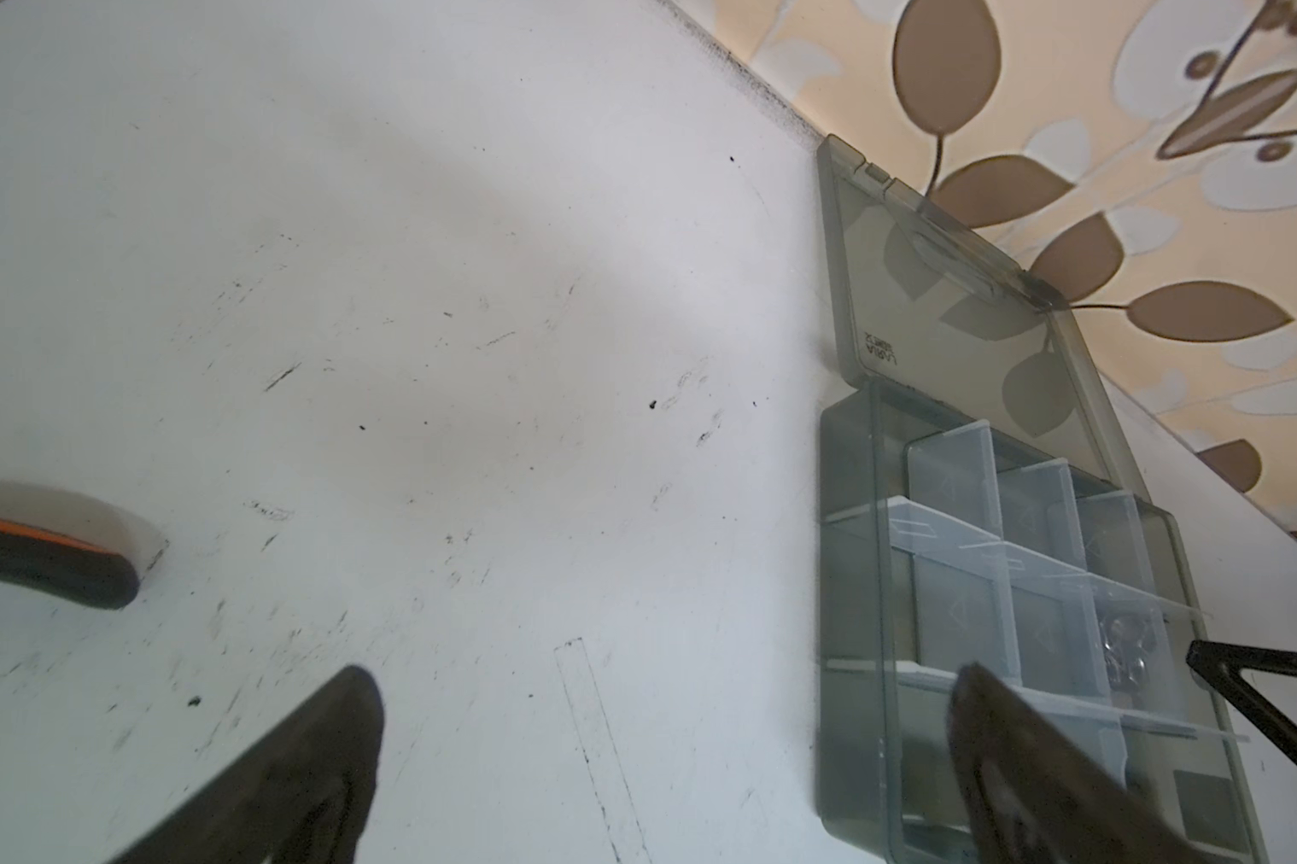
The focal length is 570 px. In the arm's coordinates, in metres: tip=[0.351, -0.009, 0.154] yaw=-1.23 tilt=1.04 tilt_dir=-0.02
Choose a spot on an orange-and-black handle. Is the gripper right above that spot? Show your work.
Orange-and-black handle: at (27, 554)
Spot straight below the gripper: (463, 692)
Gap right in the image ~ -0.121 m
Gap up in the image ~ 0.030 m
Image right, in the arm's axes = (cos(yaw), sin(yaw)) = (cos(-1.23), sin(-1.23)) = (0.334, -0.942)
Image up, in the arm's axes = (-sin(yaw), cos(yaw)) = (0.942, 0.334)
Move = gap right * image right + gap up * image up = -0.121 * (0.334, -0.942) + 0.030 * (0.942, 0.334) = (-0.012, 0.124) m
Target = tip + move = (0.351, -0.009) + (-0.012, 0.124) = (0.339, 0.115) m
Length of the move = sqrt((-0.012)**2 + 0.124**2) = 0.125 m
Lined up (within 0.02 m)? 0.125 >= 0.02, so no
